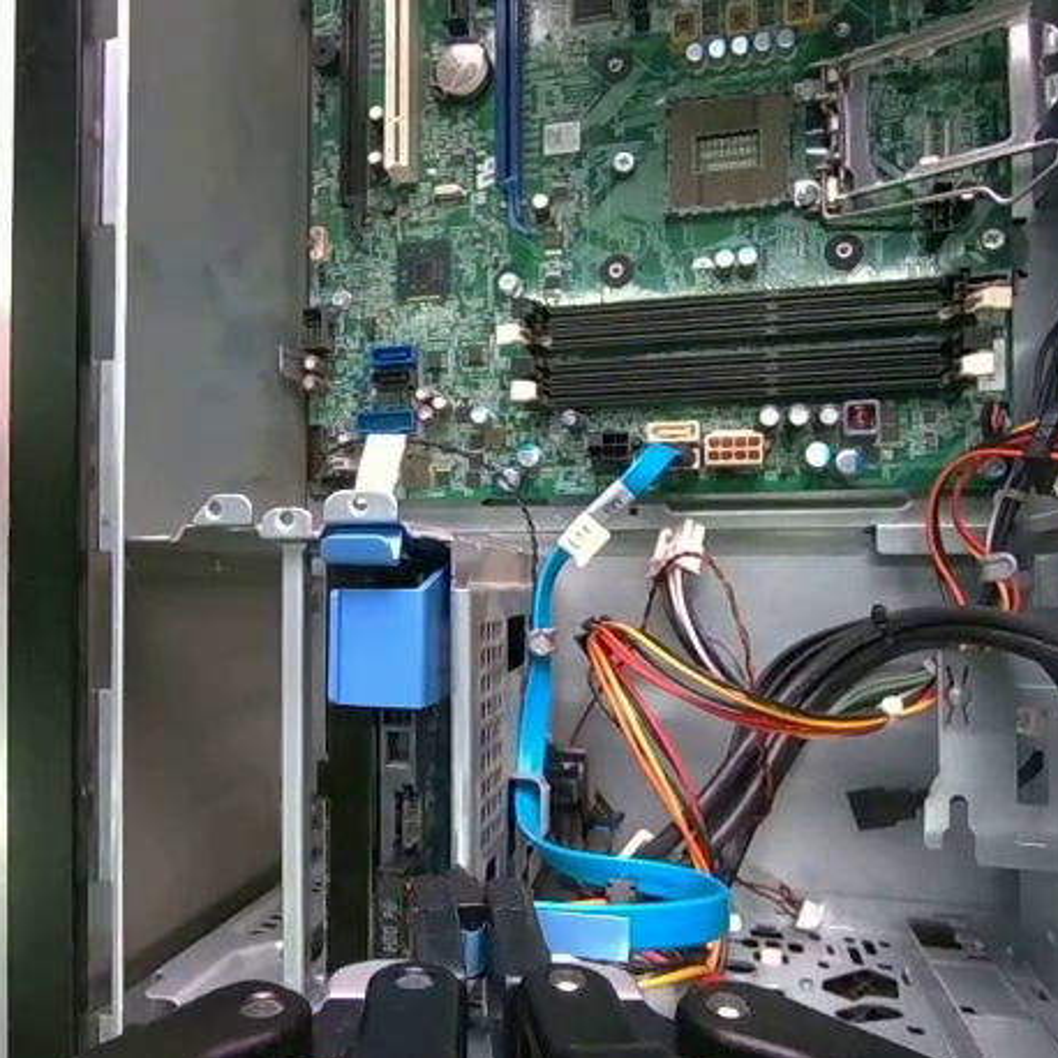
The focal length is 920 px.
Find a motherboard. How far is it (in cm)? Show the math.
Location: (604, 232)
Endpoints: (310, 250), (1010, 250)
Size in pixels = 1010 - 310 = 700 px
Real size: about 24.1 cm
Depth = focal length * real size / size in pixels = 920 * 24.1 / 700 = 31.7 cm
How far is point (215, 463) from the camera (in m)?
0.30
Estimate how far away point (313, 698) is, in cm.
21.5
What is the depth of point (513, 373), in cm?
31.6
